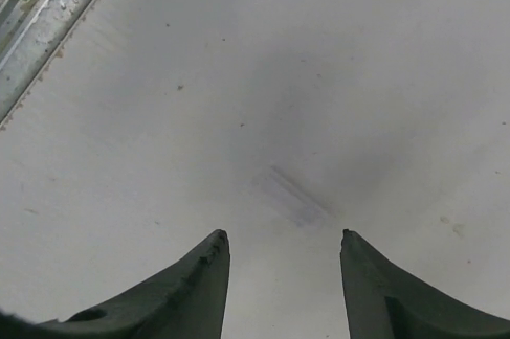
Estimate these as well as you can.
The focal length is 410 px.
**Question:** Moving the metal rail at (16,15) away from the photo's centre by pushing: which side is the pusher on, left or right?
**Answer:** right

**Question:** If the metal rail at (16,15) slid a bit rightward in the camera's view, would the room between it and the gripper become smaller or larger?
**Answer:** smaller

